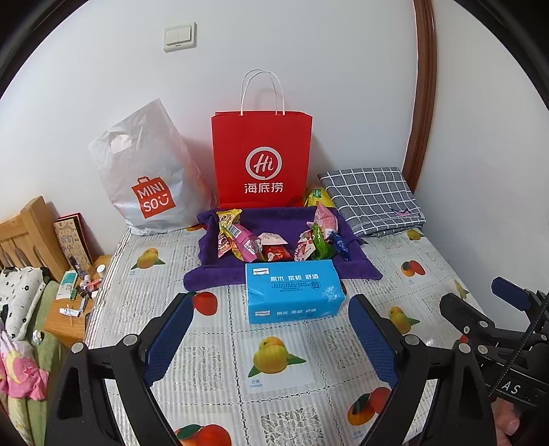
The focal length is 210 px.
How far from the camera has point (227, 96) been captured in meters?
0.434

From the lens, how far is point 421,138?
1.818 ft

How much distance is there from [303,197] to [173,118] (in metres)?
0.409

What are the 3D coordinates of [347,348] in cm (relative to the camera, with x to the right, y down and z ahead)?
(12.3, 17.7, 28.9)

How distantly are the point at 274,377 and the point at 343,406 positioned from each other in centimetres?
11.2

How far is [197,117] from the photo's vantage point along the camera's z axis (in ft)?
1.491

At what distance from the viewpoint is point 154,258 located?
16.81 inches

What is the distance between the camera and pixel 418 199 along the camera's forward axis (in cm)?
67.1

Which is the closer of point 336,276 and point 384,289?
point 336,276

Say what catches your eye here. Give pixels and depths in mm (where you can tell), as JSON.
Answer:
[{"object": "blue tissue pack", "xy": [292, 292], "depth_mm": 310}, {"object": "purple towel", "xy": [220, 278], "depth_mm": 374}, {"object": "wooden headboard", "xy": [26, 233]}, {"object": "snacks", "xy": [275, 240], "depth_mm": 430}, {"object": "folded checked cloth", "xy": [372, 197], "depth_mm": 586}, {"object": "fruit-print tablecloth", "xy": [213, 360], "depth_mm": 269}]

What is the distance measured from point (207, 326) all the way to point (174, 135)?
1.270 ft

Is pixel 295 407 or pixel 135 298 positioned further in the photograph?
pixel 135 298

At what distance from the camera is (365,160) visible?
2.044ft

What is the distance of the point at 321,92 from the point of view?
0.463m

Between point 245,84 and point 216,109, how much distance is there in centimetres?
9.7

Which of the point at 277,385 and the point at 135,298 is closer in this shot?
the point at 277,385

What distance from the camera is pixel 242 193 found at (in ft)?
1.684

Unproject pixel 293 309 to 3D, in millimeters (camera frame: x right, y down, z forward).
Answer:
(35, 109, 311)
